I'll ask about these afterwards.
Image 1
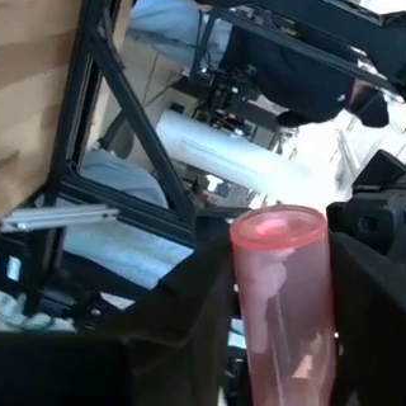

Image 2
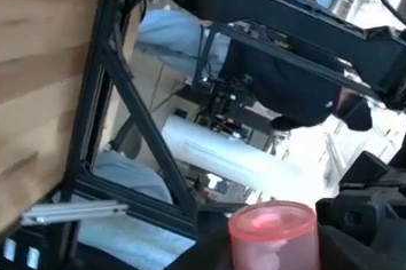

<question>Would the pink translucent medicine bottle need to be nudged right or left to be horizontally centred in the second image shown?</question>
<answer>left</answer>
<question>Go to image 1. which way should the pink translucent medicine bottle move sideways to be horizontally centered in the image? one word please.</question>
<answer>left</answer>
